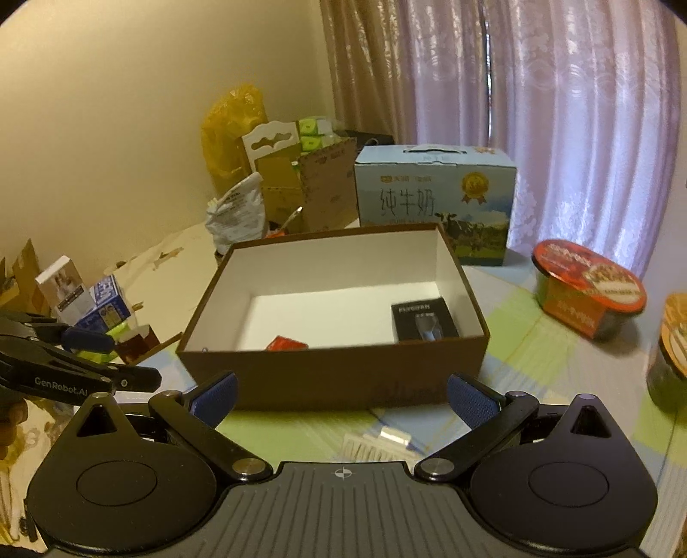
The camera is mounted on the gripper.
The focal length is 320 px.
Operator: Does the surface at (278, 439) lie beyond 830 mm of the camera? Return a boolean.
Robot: false
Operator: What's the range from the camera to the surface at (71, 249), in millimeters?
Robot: approx. 1155 mm
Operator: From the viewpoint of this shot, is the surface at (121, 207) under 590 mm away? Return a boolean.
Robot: false
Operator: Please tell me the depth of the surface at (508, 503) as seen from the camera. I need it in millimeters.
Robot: approx. 42 mm
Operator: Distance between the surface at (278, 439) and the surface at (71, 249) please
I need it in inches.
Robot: approx. 61 in
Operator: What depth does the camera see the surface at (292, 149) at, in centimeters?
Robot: approx. 137 cm
